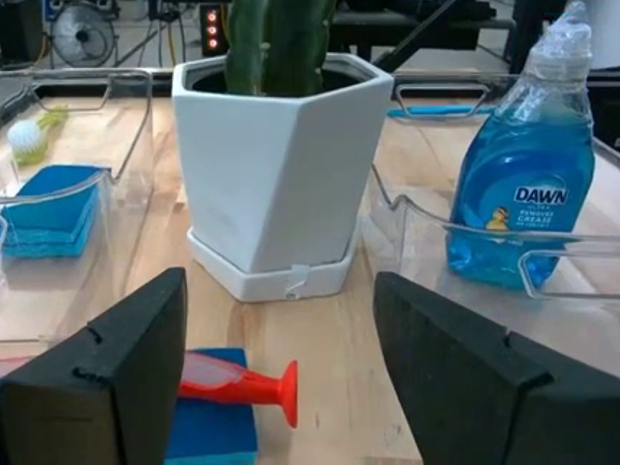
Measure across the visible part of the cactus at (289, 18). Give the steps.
True size: about 5.7 cm
Opposite edges: (229, 15), (330, 21)
Apparent size = sqrt((330 - 229)^2 + (21 - 15)^2) = 101 px
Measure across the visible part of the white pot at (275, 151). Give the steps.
True size: about 11.8 cm
Opposite edges: (184, 181), (367, 174)
Apparent size = sqrt((367 - 184)^2 + (181 - 174)^2) = 183 px
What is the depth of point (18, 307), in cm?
29.8
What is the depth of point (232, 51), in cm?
27.8
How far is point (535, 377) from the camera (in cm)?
6.1
